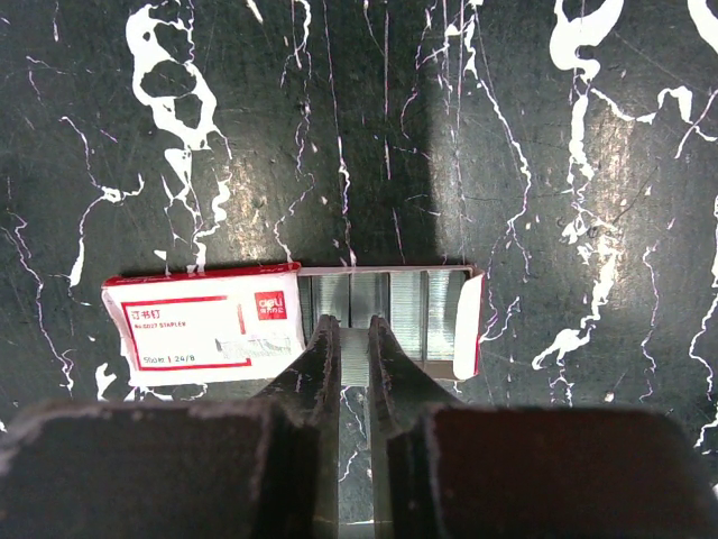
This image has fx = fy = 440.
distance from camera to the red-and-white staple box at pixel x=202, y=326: 151 mm
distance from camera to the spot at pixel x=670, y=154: 140 mm
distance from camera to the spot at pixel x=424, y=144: 142 mm
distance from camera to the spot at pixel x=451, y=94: 137 mm
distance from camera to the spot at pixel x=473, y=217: 148 mm
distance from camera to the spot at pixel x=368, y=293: 154 mm
